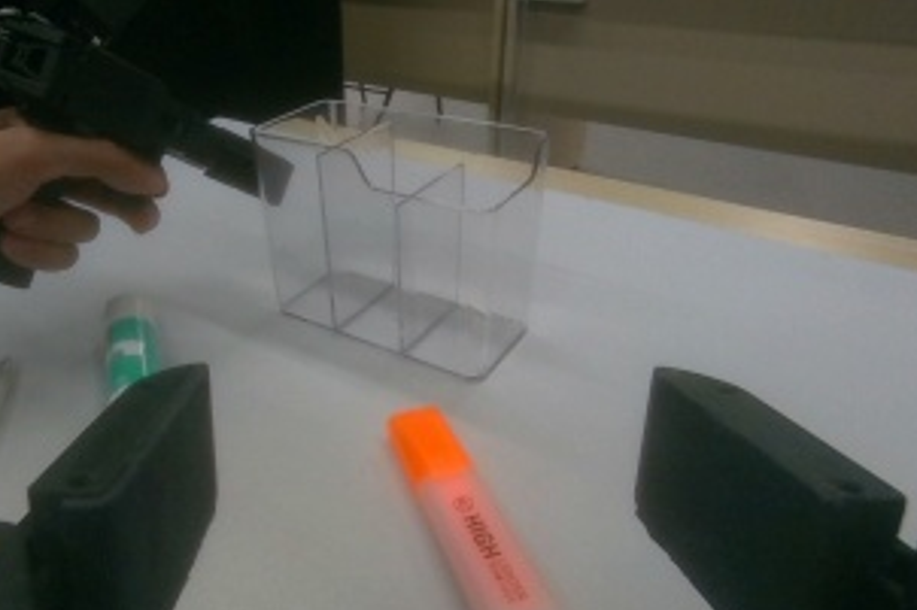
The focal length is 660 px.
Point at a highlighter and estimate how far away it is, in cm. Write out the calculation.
Location: (481, 544)
Edge pixels: (448, 566), (512, 531)
Size in the image = sqrt((512 - 448)^2 + (566 - 531)^2) = 73 px
True size ≈ 2.4 cm
Depth = focal length * true size / size in the image = 660 * 2.4 / 73 = 21.7 cm
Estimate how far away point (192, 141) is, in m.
0.293
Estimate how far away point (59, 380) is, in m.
0.329
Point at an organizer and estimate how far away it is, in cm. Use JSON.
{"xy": [408, 226], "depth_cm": 28.4}
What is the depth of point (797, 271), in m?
0.382
